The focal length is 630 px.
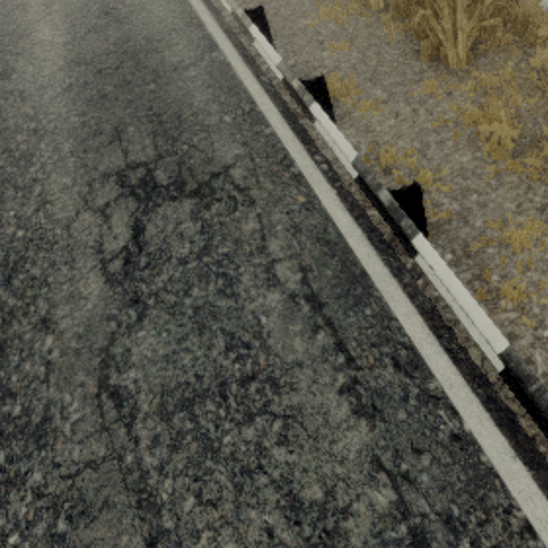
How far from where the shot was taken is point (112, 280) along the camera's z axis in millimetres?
6048

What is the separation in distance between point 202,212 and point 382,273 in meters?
2.02

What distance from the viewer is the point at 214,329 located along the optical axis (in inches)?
213

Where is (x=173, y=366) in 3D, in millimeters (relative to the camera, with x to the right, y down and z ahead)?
(-824, 709, 5269)

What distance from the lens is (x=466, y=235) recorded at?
18.4 ft

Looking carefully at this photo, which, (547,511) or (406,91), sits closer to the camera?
(547,511)

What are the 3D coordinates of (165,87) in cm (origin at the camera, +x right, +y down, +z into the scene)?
(-147, -257, 817)

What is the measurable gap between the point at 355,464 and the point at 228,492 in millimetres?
882

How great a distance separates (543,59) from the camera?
6252mm

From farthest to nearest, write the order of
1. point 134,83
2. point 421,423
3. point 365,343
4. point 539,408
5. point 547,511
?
point 134,83 → point 365,343 → point 421,423 → point 547,511 → point 539,408

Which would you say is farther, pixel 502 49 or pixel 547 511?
pixel 502 49

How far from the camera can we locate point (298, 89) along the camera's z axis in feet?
19.7

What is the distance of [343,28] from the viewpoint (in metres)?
8.35

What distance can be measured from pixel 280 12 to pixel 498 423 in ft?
22.9

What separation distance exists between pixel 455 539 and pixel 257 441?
1.42 m

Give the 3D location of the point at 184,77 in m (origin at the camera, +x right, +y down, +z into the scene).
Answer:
(-1.22, -2.72, 8.22)

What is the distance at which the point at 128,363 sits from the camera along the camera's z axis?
17.7ft

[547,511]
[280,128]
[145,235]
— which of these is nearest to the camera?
[547,511]

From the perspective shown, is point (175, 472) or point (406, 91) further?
point (406, 91)

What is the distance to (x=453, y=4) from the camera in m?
6.52

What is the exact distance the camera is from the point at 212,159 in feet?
22.7

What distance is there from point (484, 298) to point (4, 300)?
4483 millimetres

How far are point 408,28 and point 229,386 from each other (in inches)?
212
